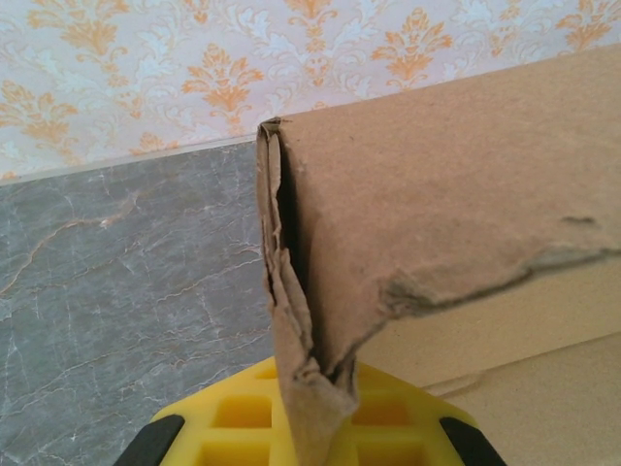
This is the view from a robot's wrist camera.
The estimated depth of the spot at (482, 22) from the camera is 27.5 centimetres.
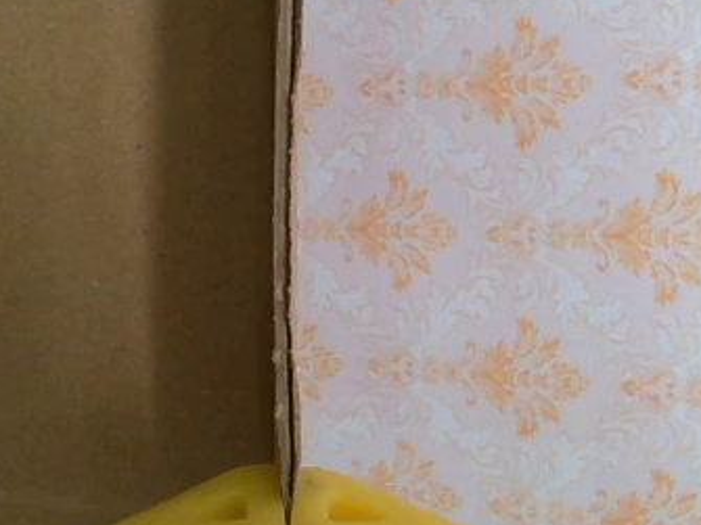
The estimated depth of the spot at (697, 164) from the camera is 37.1 centimetres.
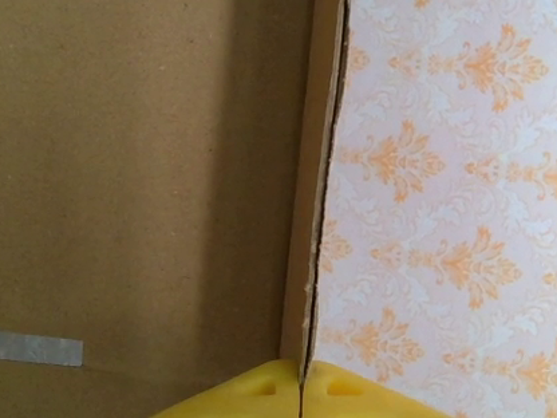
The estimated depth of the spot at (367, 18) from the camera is 38.0 centimetres.
